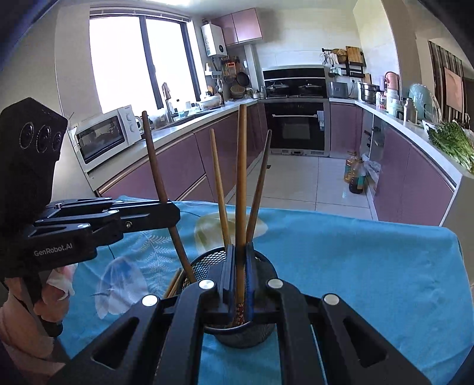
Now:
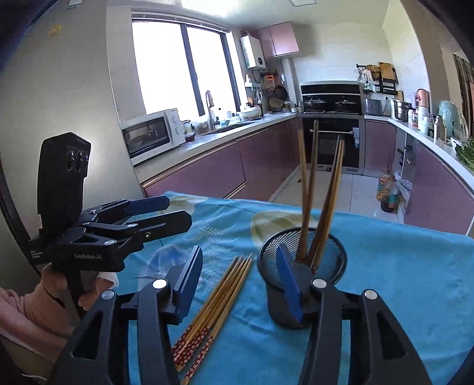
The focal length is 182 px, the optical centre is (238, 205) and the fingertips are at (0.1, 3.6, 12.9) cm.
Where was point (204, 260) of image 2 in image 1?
[150, 272]
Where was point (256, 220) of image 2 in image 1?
[200, 225]
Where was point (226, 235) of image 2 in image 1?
[171, 243]
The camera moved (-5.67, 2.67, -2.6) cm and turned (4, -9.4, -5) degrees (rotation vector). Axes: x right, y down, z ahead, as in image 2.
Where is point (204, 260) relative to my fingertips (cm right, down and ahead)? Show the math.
In image 1: (150, 272)
Lens distortion: too large to triangulate
Estimated depth ≈ 31.4 cm
Right of the camera ≈ -6.0 cm
Down from the camera ≈ 9.9 cm
Offset = (right, down, depth) − fingertips = (-6.0, 9.9, 31.4) − (0.1, 3.6, 12.9) = (-6.1, 6.3, 18.5) cm
Between the fingers? no
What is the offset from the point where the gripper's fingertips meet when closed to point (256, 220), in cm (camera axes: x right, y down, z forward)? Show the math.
In image 1: (200, 225)
Lens distortion: small
Corrected for the turn = (200, 225) rotated by (-4, 9.4, 5) degrees = (228, 235)
Parallax in x = 228 − 256 = -28 px
Pixels from centre = 228 − 238 = -10 px
Depth = (focal length × move right − pixels from centre × move ahead) / parallax = (182 × (-5.67) − (-10) × (-2.6)) / (-28) = (-1031.94 − 26) / (-28) = -1057.94 / (-28) = 37.8 cm
Right of the camera ≈ 3.9 cm
Down from the camera ≈ 3.3 cm
Offset = (right, down, depth) − fingertips = (3.9, 3.3, 37.8) − (0.1, 3.6, 12.9) = (3.8, -0.3, 24.9) cm
Between the fingers? no
